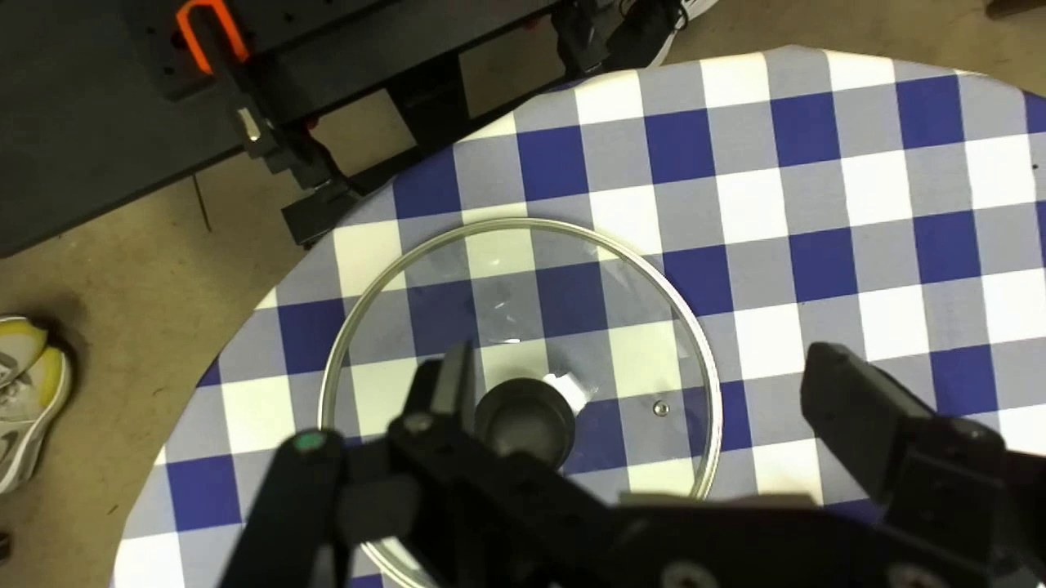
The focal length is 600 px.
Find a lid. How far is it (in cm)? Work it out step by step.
Location: (572, 315)
Endpoints: (355, 304), (719, 395)
Size in the image = √((719 - 355)² + (395 - 304)²) = 375 px
Real size ≈ 23.4 cm
Distance = focal length × real size / size in the image = 600 × 23.4 / 375 = 37.4 cm
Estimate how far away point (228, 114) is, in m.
0.34
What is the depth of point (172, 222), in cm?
118.0
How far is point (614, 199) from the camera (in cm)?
37.6
